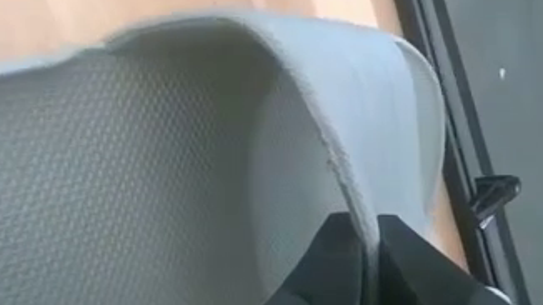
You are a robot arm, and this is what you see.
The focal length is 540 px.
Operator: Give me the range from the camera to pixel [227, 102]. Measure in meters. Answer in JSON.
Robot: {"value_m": 0.140}
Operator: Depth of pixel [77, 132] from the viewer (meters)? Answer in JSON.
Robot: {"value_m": 0.131}
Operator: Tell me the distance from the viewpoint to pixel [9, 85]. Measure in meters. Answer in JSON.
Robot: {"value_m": 0.129}
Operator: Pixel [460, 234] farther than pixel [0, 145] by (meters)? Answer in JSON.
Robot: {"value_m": 0.385}
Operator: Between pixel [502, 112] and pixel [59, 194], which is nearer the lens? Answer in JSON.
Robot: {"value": "pixel [59, 194]"}
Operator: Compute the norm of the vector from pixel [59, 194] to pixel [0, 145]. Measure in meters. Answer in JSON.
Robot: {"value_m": 0.016}
